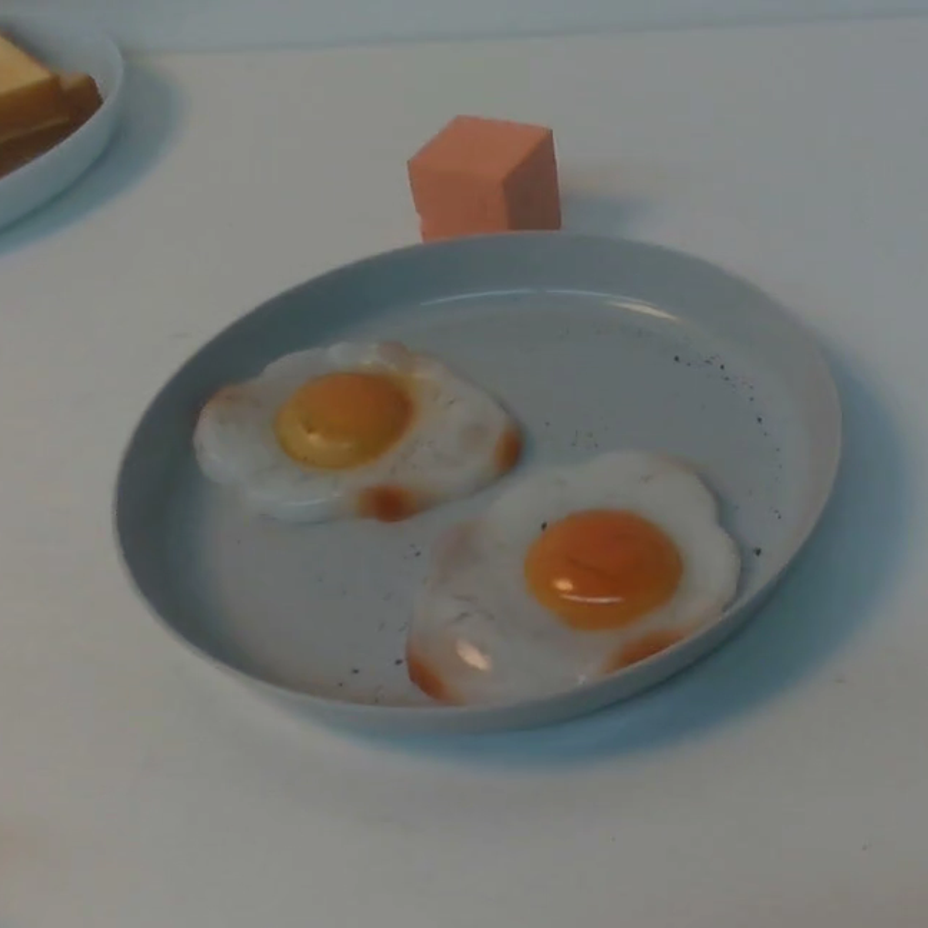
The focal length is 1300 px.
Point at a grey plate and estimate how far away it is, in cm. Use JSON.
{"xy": [632, 348], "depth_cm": 37.9}
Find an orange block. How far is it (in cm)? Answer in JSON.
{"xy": [486, 166], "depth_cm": 40.0}
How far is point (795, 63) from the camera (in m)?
0.509
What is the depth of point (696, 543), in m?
0.313
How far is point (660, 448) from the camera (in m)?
0.347
